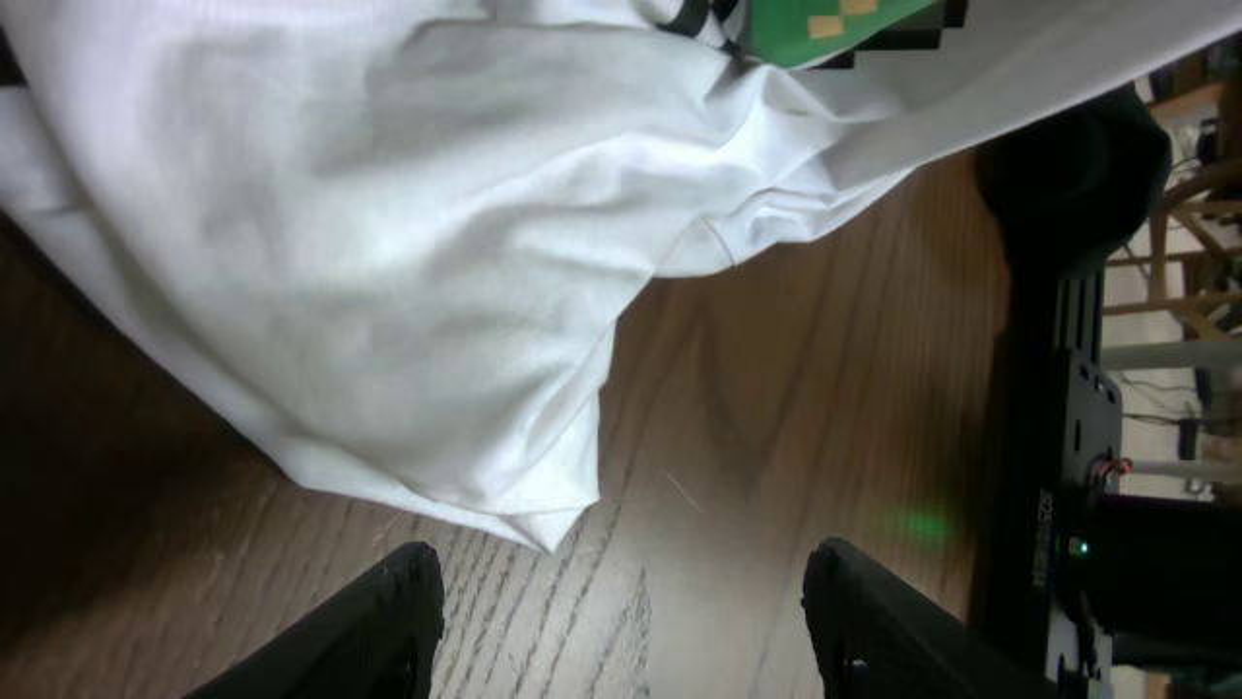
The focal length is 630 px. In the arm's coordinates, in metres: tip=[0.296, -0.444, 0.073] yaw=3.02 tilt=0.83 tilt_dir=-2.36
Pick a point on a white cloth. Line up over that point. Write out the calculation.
White cloth: at (373, 193)
Where the gripper would land: (456, 526)
Offset right in the picture ≈ -0.028 m
Offset up in the picture ≈ 0.073 m
Picture right, in the arm's axes = (cos(yaw), sin(yaw)) = (cos(3.02), sin(3.02)) = (-0.993, 0.121)
Picture up, in the arm's axes = (-sin(yaw), cos(yaw)) = (-0.121, -0.993)
Move = offset right · picture right + offset up · picture up = -0.028 · (-0.993, 0.121) + 0.073 · (-0.121, -0.993) = (0.019, -0.076) m
New position = tip + move = (0.296, -0.444) + (0.019, -0.076) = (0.315, -0.520) m
Length of the move = √(0.019² + (-0.076)²) = 0.078 m
Lined up to begin with (within 0.02 m)? 0.078 ≥ 0.02, so no
